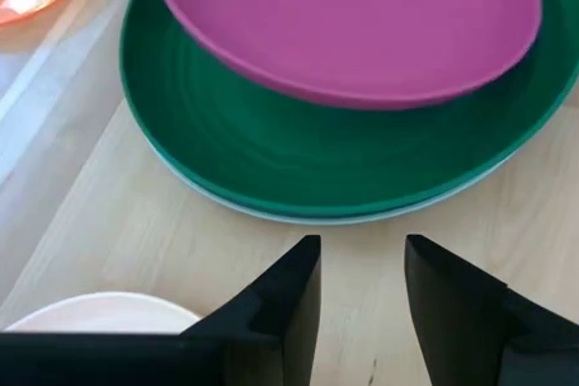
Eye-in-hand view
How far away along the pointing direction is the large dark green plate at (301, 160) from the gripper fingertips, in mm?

116 millimeters.

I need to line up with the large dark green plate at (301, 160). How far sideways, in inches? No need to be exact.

Left by 1 inch.

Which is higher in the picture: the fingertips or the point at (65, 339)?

In the picture, the fingertips appear higher than the point at (65, 339).

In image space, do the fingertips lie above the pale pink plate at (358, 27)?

No.

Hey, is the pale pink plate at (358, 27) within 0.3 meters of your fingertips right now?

Yes.

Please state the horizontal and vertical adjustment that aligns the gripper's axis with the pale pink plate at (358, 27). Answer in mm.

Go 9 millimeters to the right and 57 millimeters up.

